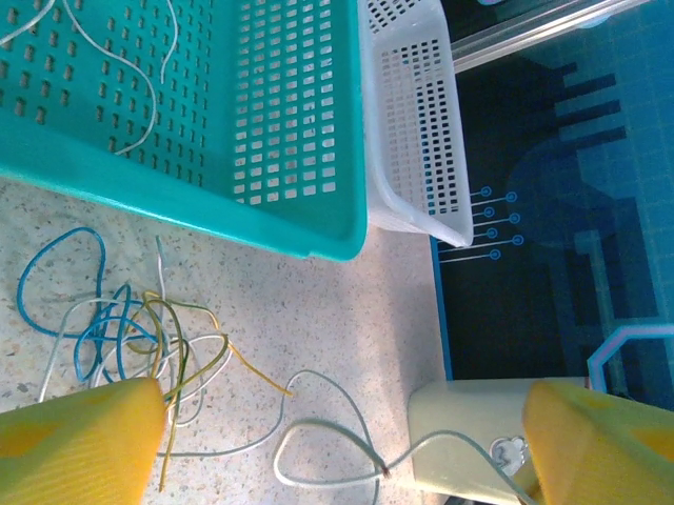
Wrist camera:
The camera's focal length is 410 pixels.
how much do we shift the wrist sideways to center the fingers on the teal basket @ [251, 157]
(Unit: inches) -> 2.6 inches to the left.
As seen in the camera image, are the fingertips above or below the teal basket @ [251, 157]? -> Below.
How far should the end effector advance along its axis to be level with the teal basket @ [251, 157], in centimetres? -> 22.3 centimetres forward.
